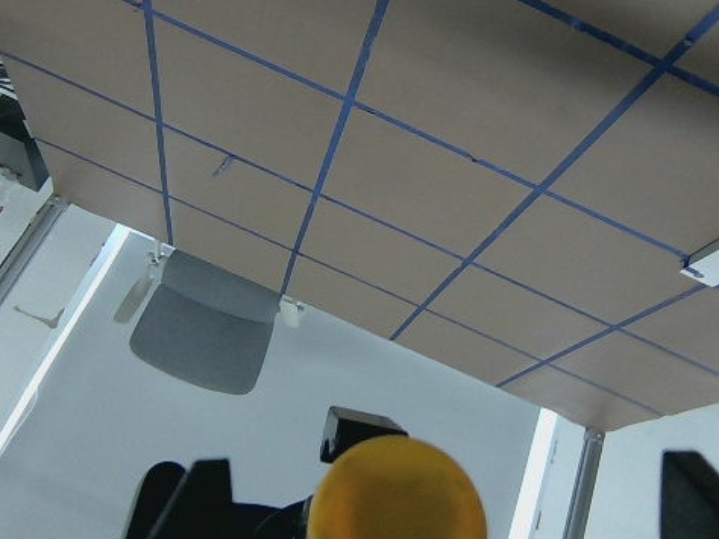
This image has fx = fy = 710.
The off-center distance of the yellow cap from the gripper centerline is 1 centimetre left.
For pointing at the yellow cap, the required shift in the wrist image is down.
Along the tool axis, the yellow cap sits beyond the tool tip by 3 centimetres.
